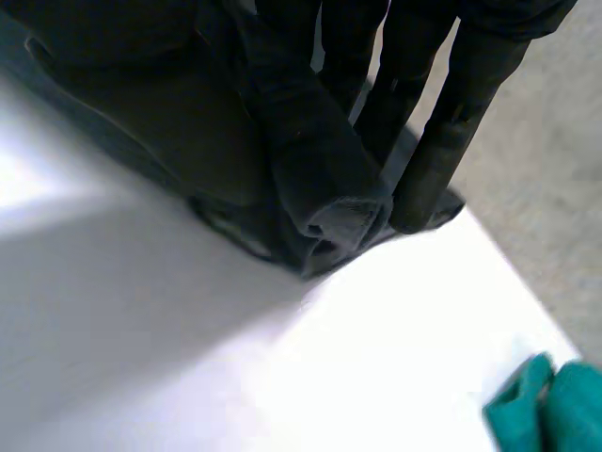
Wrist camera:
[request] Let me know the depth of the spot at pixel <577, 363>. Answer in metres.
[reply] 0.359 m
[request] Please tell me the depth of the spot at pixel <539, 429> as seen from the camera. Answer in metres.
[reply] 0.259 m
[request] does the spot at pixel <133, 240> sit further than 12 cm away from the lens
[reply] Yes
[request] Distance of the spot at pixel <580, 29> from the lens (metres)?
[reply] 0.478 m
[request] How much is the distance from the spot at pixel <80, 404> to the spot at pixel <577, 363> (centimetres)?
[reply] 42.8 cm
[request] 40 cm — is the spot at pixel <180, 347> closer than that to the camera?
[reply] Yes
